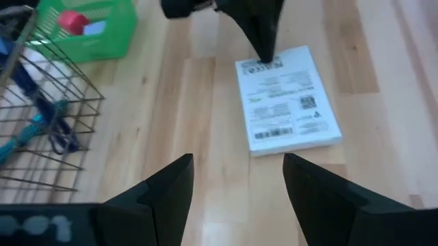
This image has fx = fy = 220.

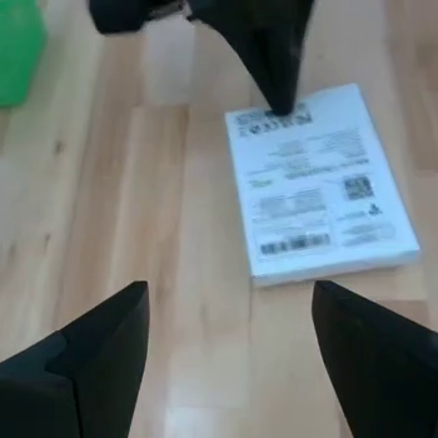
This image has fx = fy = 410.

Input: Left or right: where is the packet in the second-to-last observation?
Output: right
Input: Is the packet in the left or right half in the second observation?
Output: right
